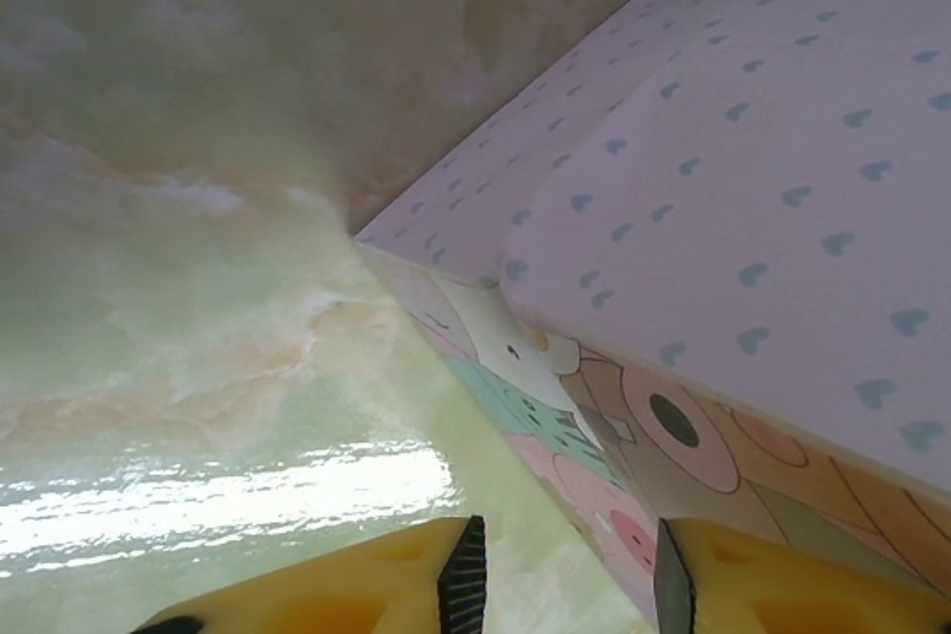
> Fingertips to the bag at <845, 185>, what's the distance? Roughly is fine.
Approx. 2 in.
